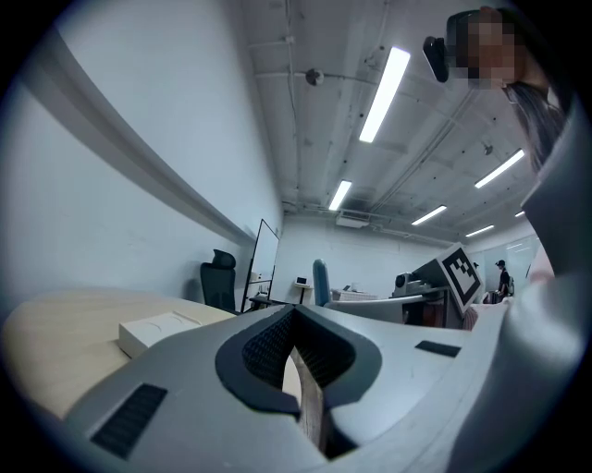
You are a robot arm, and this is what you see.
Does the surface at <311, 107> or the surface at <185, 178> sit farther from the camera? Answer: The surface at <311, 107>.
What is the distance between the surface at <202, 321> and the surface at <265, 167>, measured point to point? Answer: 228 cm.
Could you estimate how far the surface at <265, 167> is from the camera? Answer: 221 cm.
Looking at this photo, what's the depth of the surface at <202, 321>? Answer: 53 cm.
